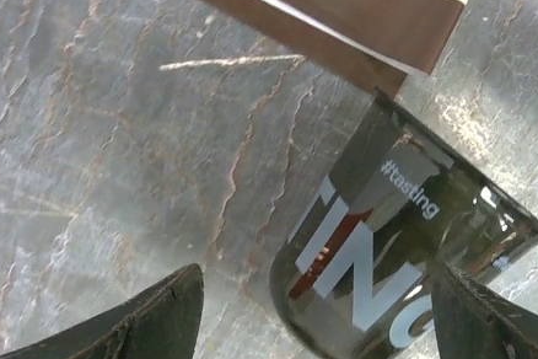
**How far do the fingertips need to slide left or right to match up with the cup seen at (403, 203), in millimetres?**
28 millimetres right.

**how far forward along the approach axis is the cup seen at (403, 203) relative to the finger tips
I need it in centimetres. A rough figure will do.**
2 centimetres.

